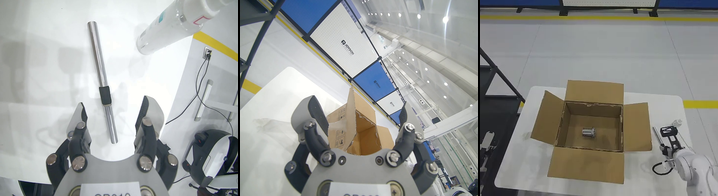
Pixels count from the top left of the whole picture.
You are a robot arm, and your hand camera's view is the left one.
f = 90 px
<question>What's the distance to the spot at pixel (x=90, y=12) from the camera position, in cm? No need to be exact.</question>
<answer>14</answer>
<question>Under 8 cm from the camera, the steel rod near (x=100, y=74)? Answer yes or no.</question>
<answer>no</answer>
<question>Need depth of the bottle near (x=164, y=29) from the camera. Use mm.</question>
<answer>100</answer>
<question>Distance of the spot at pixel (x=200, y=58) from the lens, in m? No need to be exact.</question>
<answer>0.89</answer>
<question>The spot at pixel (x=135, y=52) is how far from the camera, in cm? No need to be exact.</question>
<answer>17</answer>
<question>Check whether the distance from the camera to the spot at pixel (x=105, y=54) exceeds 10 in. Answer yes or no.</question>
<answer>no</answer>
